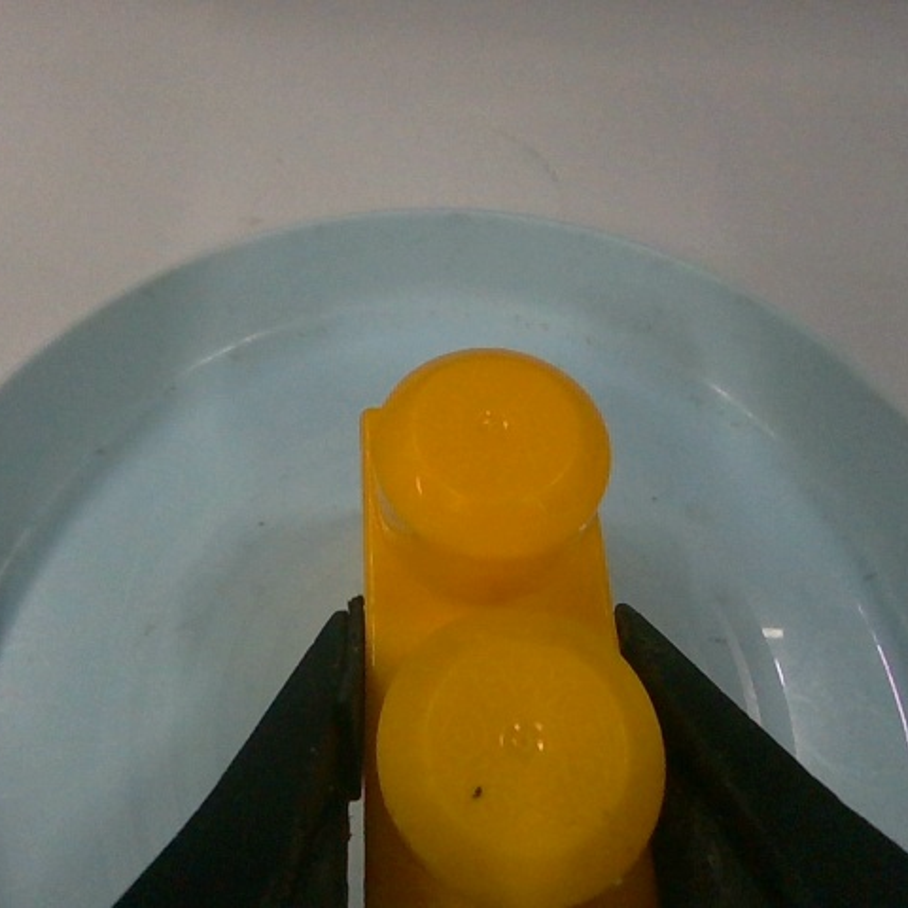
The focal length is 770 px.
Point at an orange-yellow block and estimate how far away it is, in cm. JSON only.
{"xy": [517, 770], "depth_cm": 6.8}
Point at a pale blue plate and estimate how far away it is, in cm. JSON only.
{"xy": [91, 594], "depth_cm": 13.1}
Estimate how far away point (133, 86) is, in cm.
20.1
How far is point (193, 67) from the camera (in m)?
0.205
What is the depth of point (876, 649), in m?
0.128
